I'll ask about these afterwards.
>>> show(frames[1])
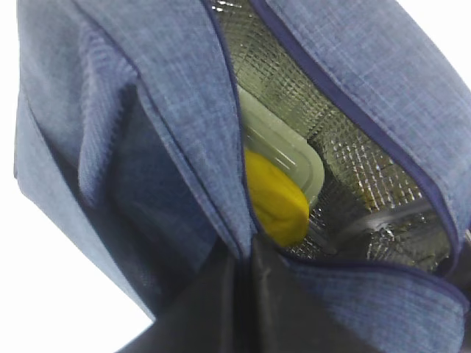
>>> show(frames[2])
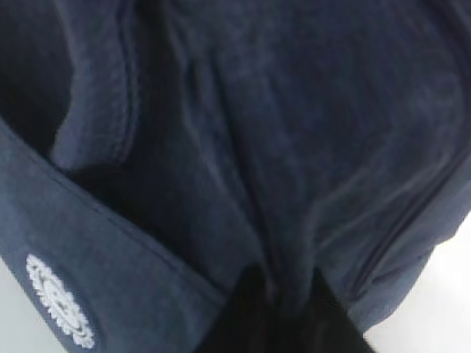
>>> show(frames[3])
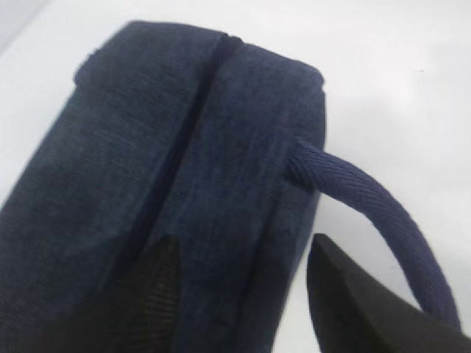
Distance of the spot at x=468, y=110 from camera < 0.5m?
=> Yes.
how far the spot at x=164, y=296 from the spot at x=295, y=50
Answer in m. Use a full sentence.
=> The distance of the spot at x=164, y=296 from the spot at x=295, y=50 is about 0.263m.
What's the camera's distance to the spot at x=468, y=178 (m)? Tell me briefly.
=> From the lens, the spot at x=468, y=178 is about 0.254m away.
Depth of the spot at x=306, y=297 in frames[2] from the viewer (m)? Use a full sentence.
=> From where the picture was taken, the spot at x=306, y=297 in frames[2] is about 0.101m away.
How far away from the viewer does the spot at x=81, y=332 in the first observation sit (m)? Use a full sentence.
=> The distance between the camera and the spot at x=81, y=332 in the first observation comes out to 0.204m.
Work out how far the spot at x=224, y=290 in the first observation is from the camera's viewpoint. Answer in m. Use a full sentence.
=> The range from the camera to the spot at x=224, y=290 in the first observation is 0.083m.
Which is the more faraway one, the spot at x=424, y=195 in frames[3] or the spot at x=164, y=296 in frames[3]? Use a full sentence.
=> Ranking the spot at x=424, y=195 in frames[3] and the spot at x=164, y=296 in frames[3] by depth, the farther comes out as the spot at x=424, y=195 in frames[3].
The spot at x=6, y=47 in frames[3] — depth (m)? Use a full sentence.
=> The distance between the lens and the spot at x=6, y=47 in frames[3] is 0.368m.
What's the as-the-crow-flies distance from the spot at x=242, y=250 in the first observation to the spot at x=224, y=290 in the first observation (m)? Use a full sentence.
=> Taking depth into account, the spot at x=242, y=250 in the first observation and the spot at x=224, y=290 in the first observation are 0.017m apart.
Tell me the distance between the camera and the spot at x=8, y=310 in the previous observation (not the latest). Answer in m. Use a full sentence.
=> Seen from the camera, the spot at x=8, y=310 in the previous observation (not the latest) lies at a depth of 0.207m.
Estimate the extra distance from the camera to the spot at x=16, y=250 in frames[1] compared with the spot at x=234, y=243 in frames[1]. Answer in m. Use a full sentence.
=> Taking the spot at x=234, y=243 in frames[1] as the reference, the spot at x=16, y=250 in frames[1] is farther away by 0.103m.
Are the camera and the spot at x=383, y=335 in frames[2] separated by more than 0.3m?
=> No.
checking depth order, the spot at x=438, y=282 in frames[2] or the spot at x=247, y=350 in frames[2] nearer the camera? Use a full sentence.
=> Weighing the spot at x=438, y=282 in frames[2] against the spot at x=247, y=350 in frames[2] for camera distance, the nearer is the spot at x=247, y=350 in frames[2].
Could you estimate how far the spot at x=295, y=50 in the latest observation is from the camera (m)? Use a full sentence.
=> The spot at x=295, y=50 in the latest observation lies at roughly 0.314m from the camera.
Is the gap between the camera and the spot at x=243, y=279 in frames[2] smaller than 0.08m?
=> No.
